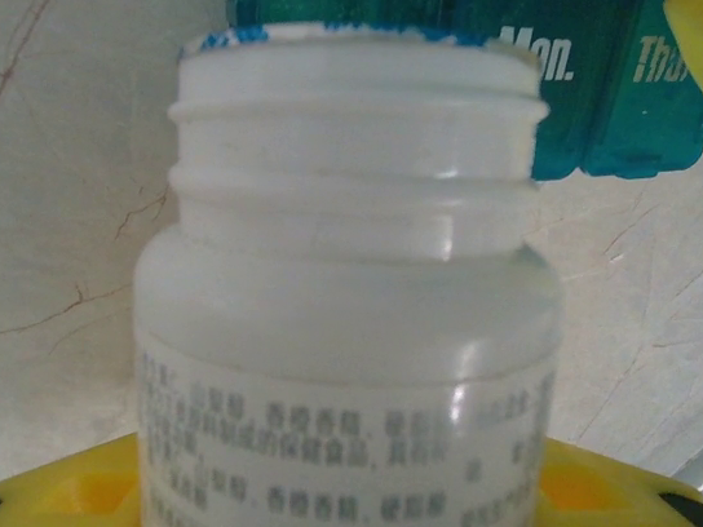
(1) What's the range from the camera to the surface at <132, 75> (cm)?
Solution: It's 7.5 centimeters away.
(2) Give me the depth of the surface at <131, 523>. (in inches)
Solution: Close to 2.3 inches.
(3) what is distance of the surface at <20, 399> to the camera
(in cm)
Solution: The depth is 9.3 centimeters.
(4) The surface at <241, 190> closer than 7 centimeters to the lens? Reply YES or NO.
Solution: YES
